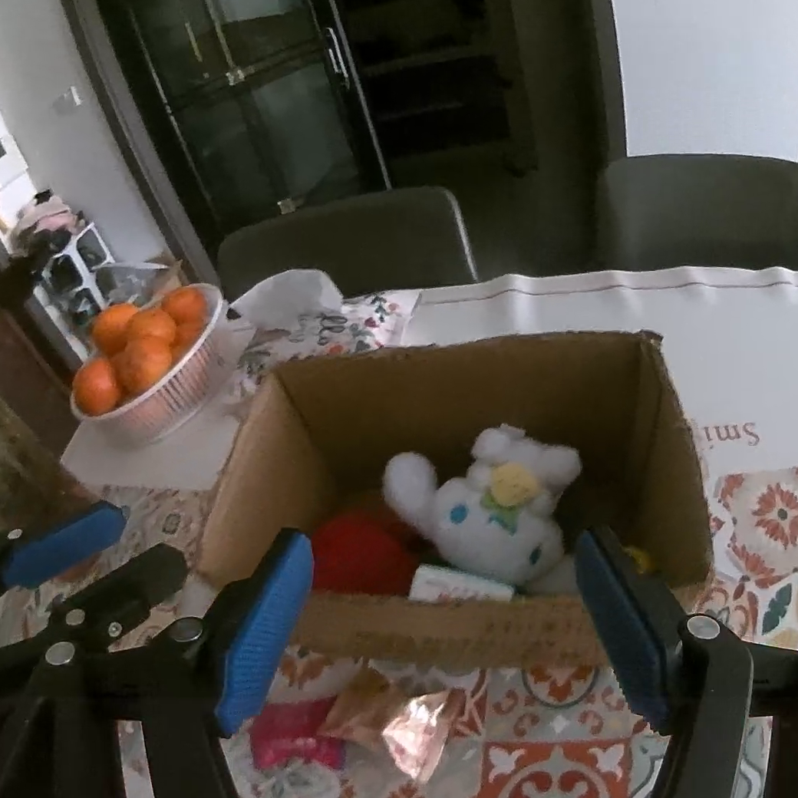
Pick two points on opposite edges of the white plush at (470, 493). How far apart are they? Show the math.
Actual span: about 10.6 cm
Endpoints: (385, 470), (551, 516)
Span in the image = sqrt((551 - 385)^2 + (516 - 470)^2) = 172 px
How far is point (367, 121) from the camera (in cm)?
121.7
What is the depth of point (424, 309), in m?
0.55
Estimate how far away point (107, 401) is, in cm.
44.7
